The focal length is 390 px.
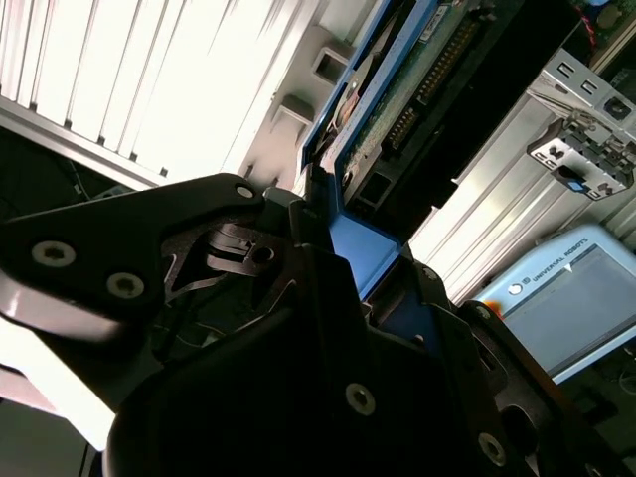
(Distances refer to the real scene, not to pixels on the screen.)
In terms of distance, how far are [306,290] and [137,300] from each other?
0.034m

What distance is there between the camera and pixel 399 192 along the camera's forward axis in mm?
125

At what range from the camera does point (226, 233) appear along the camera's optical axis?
10.5 cm

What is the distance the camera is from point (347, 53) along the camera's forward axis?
1.268 feet

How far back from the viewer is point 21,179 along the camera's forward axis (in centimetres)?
137.4

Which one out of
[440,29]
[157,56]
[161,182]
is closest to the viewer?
[440,29]

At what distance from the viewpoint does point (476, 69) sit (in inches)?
4.21

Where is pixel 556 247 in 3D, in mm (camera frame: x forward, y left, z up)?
(486, -298, -14)

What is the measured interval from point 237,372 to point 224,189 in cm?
5.3

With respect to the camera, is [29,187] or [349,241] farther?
[29,187]

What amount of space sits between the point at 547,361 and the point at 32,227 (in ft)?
2.275

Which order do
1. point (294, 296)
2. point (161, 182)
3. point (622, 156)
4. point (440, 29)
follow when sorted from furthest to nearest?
point (161, 182)
point (622, 156)
point (440, 29)
point (294, 296)

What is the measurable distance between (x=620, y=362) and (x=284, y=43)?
2.091 metres

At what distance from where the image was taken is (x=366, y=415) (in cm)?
6.5

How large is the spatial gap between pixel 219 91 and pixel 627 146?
39.4cm

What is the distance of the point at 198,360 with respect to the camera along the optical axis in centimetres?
6.8

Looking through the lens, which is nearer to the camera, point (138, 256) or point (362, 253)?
point (138, 256)

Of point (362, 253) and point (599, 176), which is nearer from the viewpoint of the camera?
point (362, 253)

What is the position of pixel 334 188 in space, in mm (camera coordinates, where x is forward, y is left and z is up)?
(140, -6, 17)

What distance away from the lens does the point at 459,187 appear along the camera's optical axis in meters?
0.489

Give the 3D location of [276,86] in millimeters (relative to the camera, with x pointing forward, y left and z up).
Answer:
(431, 44, 165)

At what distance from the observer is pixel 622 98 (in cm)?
26.4

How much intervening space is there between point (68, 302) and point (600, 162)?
0.393 meters
